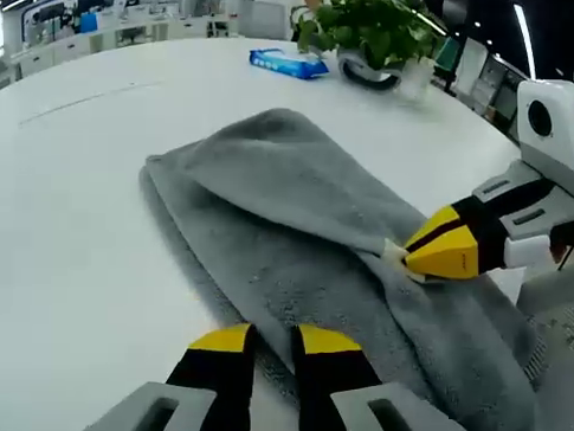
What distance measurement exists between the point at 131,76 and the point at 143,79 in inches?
2.10

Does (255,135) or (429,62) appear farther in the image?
(429,62)

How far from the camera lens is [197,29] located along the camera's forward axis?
1944mm

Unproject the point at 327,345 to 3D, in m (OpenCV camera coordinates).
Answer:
(0.017, 0.051, 0.089)

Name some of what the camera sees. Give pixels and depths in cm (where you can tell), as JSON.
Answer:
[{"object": "potted plant", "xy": [372, 29], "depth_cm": 42.2}, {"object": "grey towel", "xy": [283, 200], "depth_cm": 16.6}, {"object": "white table", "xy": [34, 242]}, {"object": "blue packet", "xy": [287, 62], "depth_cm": 47.7}]

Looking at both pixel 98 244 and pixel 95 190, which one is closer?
pixel 98 244

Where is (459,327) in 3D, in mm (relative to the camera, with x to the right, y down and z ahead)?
(113, 70, 122)

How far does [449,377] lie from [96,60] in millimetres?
963

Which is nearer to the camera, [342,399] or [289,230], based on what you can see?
[342,399]

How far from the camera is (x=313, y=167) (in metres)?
0.19

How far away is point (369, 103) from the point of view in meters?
0.47

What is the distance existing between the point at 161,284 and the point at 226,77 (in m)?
0.42

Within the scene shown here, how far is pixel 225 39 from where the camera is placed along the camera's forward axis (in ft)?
2.60

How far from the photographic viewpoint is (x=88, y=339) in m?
0.10

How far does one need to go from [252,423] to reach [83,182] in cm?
22.8

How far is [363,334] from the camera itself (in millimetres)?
123

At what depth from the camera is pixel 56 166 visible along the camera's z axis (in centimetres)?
17.6

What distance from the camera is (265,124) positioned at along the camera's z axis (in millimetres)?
226
